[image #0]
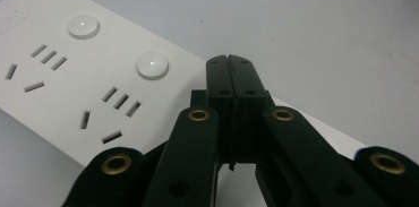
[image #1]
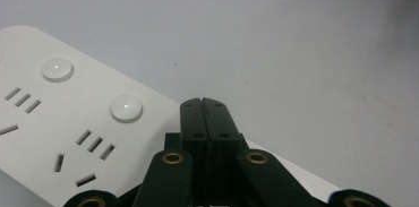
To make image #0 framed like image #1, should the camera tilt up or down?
up
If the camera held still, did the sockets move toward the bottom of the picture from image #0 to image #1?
yes
